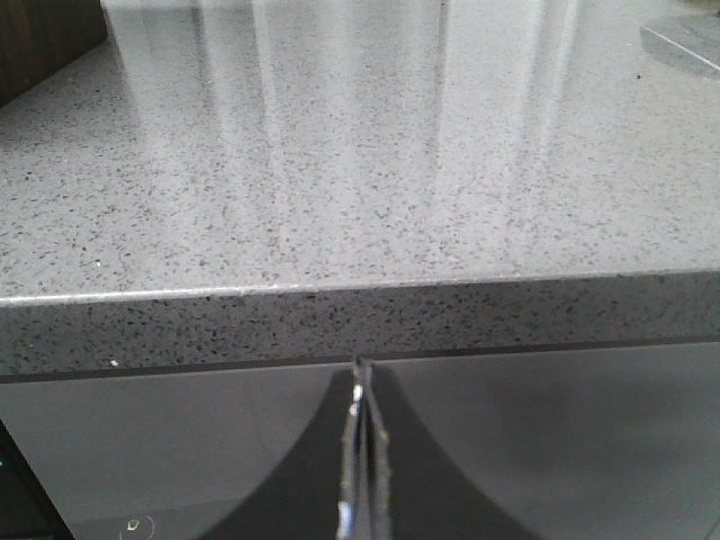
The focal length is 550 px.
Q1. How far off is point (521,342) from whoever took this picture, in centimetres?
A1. It's 24.1 cm away.

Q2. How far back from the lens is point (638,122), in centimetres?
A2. About 34.0 cm from the camera.

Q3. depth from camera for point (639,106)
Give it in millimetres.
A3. 360 mm from the camera.

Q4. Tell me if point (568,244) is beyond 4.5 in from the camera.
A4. yes

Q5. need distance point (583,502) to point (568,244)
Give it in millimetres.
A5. About 174 mm apart.

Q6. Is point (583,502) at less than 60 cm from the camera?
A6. yes

